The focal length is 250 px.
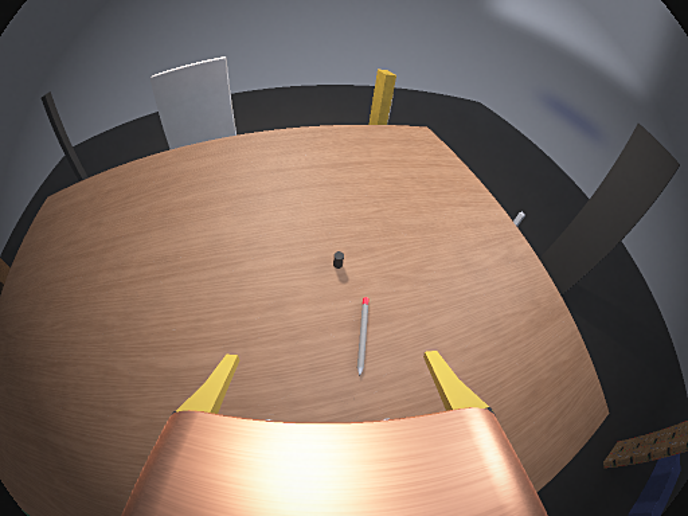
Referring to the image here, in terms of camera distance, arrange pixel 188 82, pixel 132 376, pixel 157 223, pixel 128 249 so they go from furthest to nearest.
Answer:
pixel 188 82 > pixel 157 223 > pixel 128 249 > pixel 132 376

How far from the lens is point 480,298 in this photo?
472mm

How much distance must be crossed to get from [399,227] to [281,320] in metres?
0.329

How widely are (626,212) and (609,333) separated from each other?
1275 mm

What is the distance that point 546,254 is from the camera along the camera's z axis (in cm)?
155.2

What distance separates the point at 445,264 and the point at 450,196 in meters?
0.251

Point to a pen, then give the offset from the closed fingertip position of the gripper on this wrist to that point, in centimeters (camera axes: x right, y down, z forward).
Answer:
(363, 336), offset (3.8, 7.9, 28.6)

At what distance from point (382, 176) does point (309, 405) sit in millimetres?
588

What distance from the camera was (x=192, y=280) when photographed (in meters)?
0.441

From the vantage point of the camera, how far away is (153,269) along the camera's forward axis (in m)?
0.443

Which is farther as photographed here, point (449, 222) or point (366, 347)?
point (449, 222)

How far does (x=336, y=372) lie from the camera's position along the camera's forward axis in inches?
14.61

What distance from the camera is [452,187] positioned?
693 millimetres

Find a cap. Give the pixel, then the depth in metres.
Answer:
(337, 260), 0.465 metres

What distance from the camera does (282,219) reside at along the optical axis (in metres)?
0.553

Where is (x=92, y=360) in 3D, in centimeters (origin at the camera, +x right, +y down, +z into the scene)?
(-50.5, 20.6, 30.0)

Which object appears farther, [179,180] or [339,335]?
[179,180]

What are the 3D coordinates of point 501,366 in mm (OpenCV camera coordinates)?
(298, 204, 386)

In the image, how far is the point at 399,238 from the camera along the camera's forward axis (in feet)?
1.800
